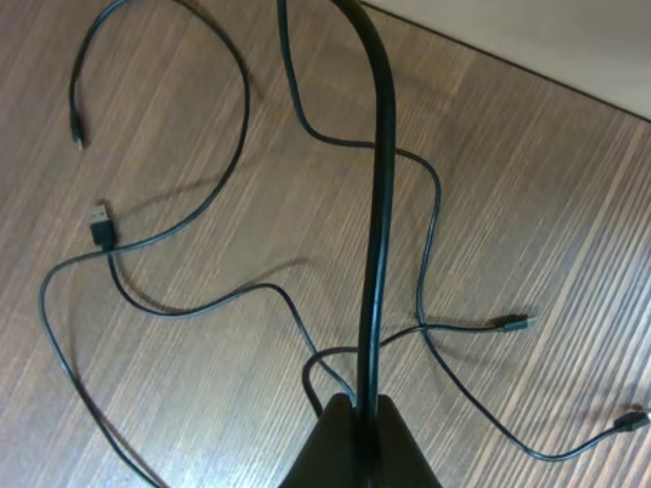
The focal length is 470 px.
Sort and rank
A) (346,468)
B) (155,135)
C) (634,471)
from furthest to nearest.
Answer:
(155,135) > (634,471) > (346,468)

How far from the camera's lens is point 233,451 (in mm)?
341

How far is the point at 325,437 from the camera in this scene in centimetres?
7.2

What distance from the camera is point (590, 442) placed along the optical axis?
11.58 inches

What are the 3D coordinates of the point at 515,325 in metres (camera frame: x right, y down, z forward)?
(0.128, 0.055, 0.302)

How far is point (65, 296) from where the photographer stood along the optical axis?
1.208 feet

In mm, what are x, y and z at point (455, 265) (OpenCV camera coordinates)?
(90, 15, 313)

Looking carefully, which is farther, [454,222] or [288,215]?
[288,215]

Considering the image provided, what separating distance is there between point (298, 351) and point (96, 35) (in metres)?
0.284

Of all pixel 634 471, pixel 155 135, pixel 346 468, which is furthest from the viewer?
pixel 155 135

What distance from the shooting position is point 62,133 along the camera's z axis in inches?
14.60

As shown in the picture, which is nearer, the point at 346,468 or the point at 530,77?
the point at 346,468

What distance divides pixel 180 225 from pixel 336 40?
175 millimetres

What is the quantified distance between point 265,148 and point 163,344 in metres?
0.163

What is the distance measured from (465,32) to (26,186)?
34.5 cm

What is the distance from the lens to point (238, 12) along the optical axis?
345mm

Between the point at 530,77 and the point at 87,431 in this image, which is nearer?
the point at 530,77

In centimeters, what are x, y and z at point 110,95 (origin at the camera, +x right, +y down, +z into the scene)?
(-16.1, -11.3, 36.4)

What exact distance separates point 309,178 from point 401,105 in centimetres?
8.2

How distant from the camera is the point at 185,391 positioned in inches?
13.74

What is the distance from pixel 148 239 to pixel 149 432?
14.4 cm

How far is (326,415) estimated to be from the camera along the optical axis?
3.15 inches

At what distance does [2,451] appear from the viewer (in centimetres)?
37.6
